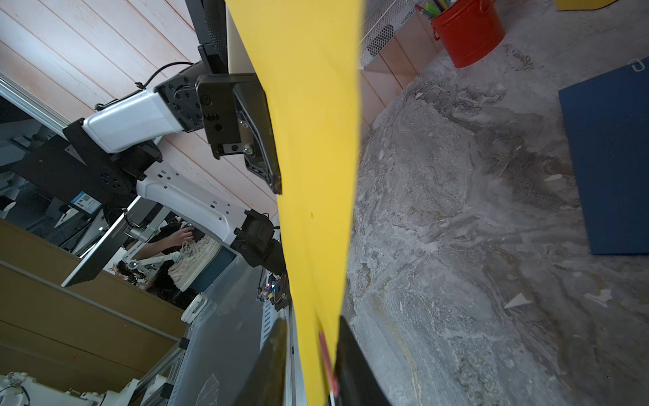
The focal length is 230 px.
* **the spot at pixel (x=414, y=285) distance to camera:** 30.1 cm.
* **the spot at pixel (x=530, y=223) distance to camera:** 24.8 cm.
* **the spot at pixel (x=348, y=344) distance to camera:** 7.7 cm.
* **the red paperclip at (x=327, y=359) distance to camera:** 8.2 cm.
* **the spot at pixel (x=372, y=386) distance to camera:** 6.2 cm.
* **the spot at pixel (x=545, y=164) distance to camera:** 26.6 cm.
